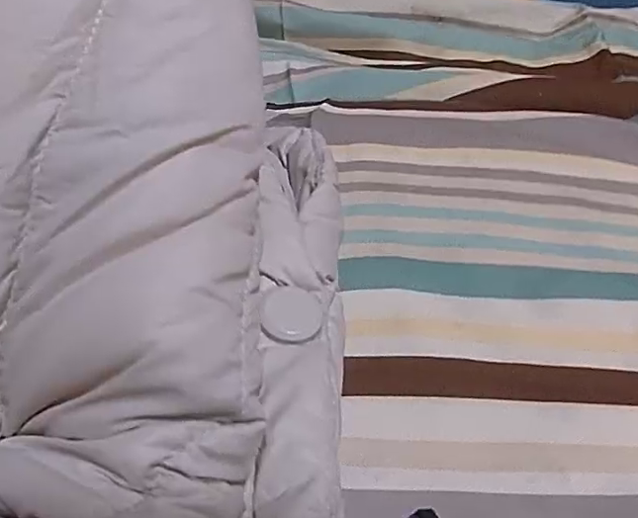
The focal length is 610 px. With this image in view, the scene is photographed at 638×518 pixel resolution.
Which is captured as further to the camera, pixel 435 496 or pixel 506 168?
pixel 506 168

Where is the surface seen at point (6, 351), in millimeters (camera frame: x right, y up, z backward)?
(-60, -17, -107)

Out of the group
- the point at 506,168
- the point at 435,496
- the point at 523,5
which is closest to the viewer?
the point at 435,496

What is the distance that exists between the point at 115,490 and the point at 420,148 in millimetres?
243

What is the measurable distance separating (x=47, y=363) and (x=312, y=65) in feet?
1.256

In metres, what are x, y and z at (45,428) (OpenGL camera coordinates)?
(-0.049, -0.030, -0.100)

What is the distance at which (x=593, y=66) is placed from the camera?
729 mm

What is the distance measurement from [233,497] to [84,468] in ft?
0.088

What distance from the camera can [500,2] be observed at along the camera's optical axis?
2.590 feet

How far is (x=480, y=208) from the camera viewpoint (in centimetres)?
25.8

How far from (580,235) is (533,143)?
7.9 cm

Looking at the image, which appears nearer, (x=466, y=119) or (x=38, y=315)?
(x=38, y=315)

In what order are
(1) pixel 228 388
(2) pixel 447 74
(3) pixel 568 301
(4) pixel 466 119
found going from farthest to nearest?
1. (2) pixel 447 74
2. (4) pixel 466 119
3. (3) pixel 568 301
4. (1) pixel 228 388

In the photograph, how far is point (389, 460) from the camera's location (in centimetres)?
15.8

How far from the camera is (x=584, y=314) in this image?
206 mm

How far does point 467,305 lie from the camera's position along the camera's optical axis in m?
0.209

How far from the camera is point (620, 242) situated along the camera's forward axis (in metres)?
0.242

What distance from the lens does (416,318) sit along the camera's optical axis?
20.3cm

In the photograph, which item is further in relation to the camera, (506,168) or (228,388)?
(506,168)

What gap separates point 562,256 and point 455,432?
0.339ft

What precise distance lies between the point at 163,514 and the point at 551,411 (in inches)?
4.89

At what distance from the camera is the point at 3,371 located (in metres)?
0.106

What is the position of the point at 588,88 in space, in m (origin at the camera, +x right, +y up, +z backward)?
(0.174, 0.112, -0.354)
